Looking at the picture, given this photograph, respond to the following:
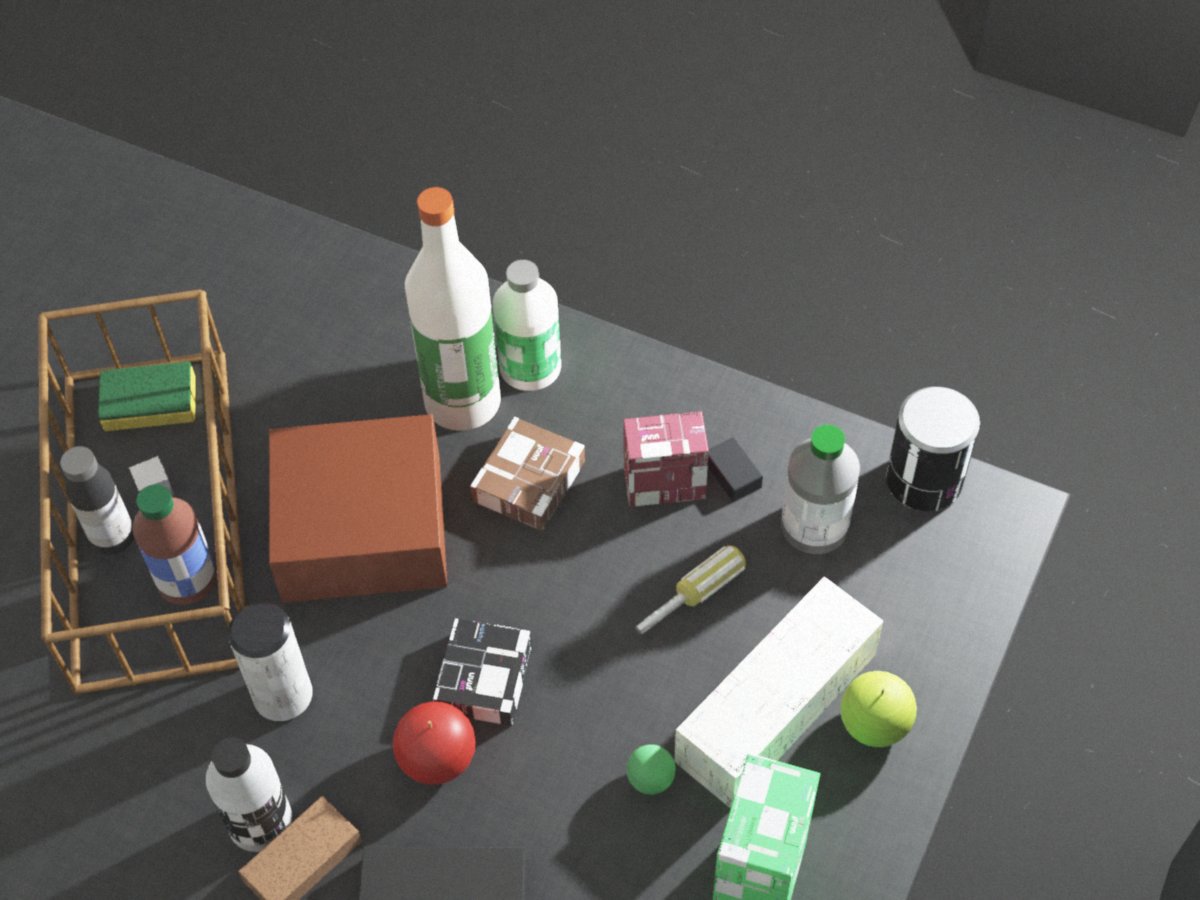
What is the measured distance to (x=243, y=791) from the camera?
1507 millimetres

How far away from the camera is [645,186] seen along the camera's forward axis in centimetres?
293.0

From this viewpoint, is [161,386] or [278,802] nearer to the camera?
[278,802]

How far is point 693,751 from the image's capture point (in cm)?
158.3

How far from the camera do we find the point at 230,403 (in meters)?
1.86

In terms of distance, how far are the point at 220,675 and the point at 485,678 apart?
24.7 cm

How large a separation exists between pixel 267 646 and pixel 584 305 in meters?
1.33

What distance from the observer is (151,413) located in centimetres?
182.2

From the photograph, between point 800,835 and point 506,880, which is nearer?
point 800,835

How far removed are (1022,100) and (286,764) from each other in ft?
6.19

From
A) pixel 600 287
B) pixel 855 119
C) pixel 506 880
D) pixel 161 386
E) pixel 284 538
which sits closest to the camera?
pixel 506 880

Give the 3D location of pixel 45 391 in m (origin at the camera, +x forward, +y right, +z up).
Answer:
(1.735, -0.521, 0.055)

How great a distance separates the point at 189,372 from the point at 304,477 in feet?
0.70

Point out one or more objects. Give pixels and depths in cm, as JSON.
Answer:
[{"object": "box", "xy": [355, 508], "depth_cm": 169.8}]

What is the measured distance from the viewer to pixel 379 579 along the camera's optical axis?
1711 mm

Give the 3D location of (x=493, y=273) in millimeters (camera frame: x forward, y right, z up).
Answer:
(2838, -164, 271)

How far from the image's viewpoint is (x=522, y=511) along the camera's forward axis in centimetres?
175.5

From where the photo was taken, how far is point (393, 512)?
1.70 metres
